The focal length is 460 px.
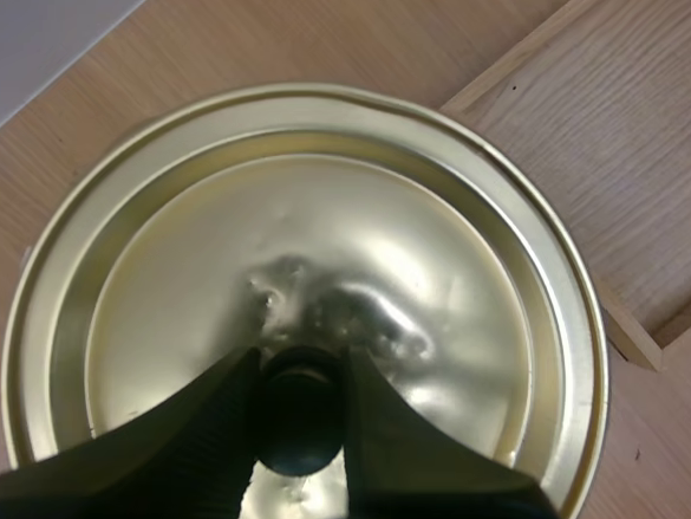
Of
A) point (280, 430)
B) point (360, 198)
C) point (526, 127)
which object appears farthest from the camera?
point (526, 127)

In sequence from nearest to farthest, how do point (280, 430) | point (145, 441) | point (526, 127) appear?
point (145, 441), point (280, 430), point (526, 127)

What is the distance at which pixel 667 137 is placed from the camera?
0.22m

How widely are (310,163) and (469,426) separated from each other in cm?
9.2

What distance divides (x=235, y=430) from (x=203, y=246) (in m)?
0.06

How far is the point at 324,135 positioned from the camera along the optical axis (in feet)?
0.43

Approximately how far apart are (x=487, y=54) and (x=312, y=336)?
7.09 inches

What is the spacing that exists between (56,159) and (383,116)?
20.1 cm

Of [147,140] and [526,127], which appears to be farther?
[526,127]

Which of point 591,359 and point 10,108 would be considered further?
point 10,108

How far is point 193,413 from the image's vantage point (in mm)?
86

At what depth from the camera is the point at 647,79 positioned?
222mm

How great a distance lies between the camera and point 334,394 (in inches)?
4.51

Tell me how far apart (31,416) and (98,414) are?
0.02 metres

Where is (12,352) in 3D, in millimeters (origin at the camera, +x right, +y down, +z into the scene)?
(-94, 26, 130)

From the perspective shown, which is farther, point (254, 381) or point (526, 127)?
point (526, 127)

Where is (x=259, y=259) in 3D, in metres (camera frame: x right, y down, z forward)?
(-0.026, 0.000, 0.138)

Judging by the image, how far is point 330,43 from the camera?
0.24 m

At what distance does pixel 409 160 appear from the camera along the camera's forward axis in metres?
0.13

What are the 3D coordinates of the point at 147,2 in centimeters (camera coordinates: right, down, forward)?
(-10.5, -13.6, 23.9)

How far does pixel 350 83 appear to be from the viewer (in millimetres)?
236

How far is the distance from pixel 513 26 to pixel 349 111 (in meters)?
0.16

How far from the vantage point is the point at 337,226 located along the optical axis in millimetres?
136
